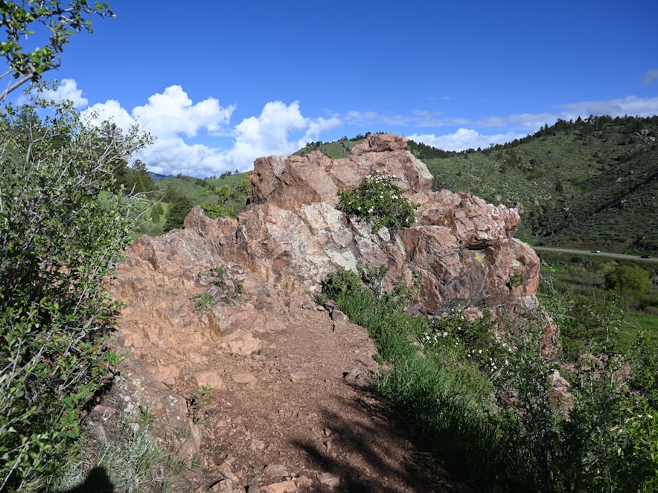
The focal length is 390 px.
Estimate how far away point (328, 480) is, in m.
3.961
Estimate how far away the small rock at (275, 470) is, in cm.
404.3
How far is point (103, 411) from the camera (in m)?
3.789
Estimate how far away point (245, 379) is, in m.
5.818
